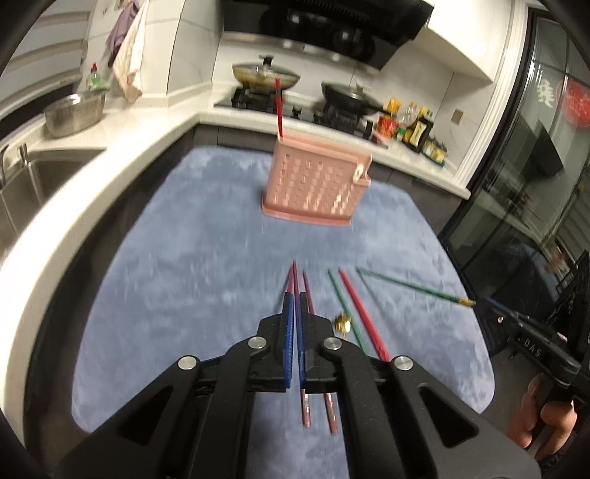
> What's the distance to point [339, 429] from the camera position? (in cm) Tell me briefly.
Roughly 18.8 cm.
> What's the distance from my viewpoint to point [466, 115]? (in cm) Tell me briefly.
Point [466, 115] sits about 90.5 cm away.
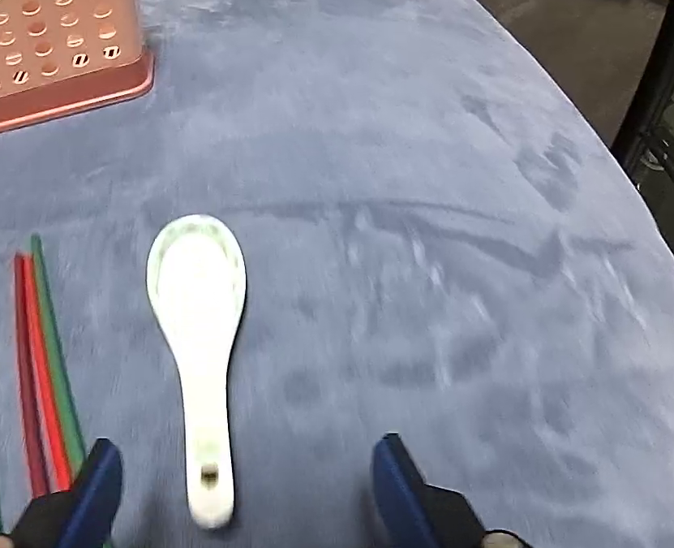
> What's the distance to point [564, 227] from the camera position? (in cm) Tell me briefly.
Roughly 24.2 cm.
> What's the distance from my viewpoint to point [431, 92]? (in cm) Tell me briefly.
Point [431, 92] sits about 30.5 cm away.
